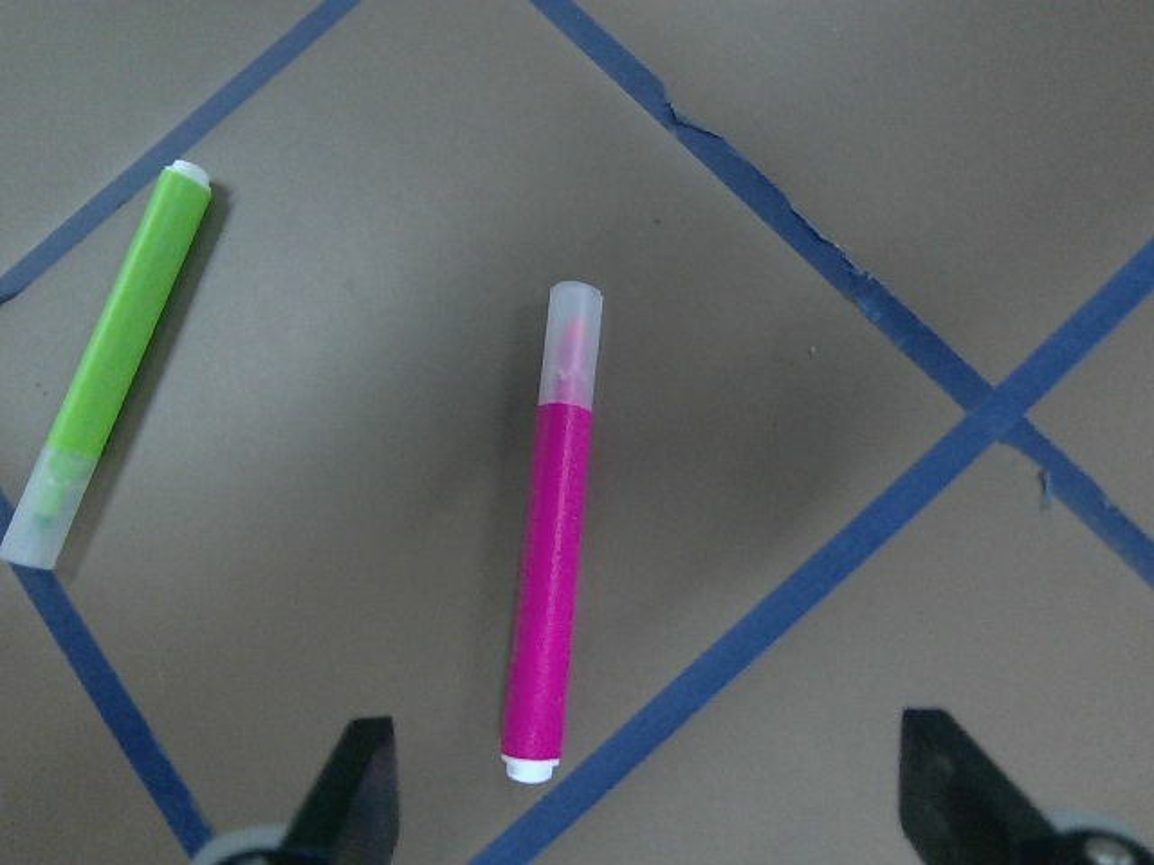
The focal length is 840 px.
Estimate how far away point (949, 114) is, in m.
0.24
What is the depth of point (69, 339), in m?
0.27
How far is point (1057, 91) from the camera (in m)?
0.24
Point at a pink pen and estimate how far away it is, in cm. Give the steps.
Location: (538, 674)
Edges: (528, 783), (576, 282)
Size in pixels = √((576 − 528)² + (783 − 282)²) = 503 px
Actual size ≈ 13.3 cm
Depth = focal length × actual size / size in pixels = 840 × 13.3 / 503 = 22.2 cm
